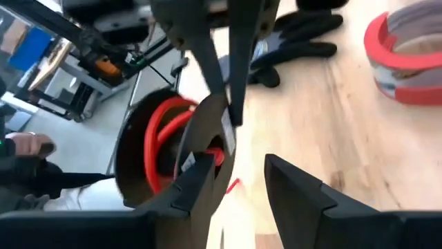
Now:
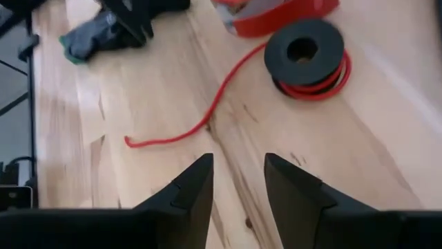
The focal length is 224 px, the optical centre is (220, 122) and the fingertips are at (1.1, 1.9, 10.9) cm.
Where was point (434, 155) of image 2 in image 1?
out of view
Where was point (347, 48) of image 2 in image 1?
out of view
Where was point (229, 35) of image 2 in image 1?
[380, 95]
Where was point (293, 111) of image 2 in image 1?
out of view
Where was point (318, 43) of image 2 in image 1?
out of view
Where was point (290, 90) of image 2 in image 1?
out of view
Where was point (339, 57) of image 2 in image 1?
out of view
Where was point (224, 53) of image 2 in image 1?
[370, 114]
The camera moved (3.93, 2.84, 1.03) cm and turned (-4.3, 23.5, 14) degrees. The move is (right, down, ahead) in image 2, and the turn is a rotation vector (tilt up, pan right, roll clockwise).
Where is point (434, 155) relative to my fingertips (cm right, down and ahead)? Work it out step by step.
Match in image 1: out of view, so can't triangulate
Depth: about 17.0 cm
Right of the camera: about 16.5 cm
Down from the camera: about 2.5 cm
From the fingertips = (right, down, depth) - fingertips = (16.5, 2.5, 17.0) - (1.1, 1.9, 10.9) = (15.4, 0.6, 6.1) cm
Would the fingertips close on that exact spot? no
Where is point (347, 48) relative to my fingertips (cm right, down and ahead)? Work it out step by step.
Match in image 1: out of view, so can't triangulate
Depth: about 21.7 cm
Right of the camera: about 12.5 cm
Down from the camera: about -7.2 cm
From the fingertips = (right, down, depth) - fingertips = (12.5, -7.2, 21.7) - (1.1, 1.9, 10.9) = (11.4, -9.1, 10.8) cm
Would the fingertips close on that exact spot? no
